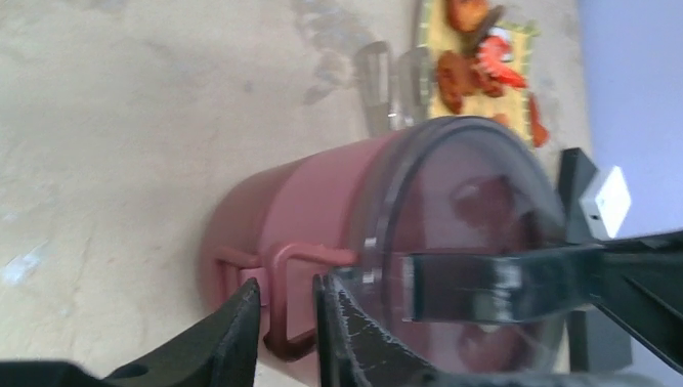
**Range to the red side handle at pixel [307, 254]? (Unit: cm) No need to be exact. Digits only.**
15

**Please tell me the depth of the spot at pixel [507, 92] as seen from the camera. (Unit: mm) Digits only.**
568

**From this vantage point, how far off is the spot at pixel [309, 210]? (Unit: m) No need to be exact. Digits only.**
0.19

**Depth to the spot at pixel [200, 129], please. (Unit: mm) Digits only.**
307

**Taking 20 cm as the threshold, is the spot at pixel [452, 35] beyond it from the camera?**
yep

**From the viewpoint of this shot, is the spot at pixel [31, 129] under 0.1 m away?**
nope

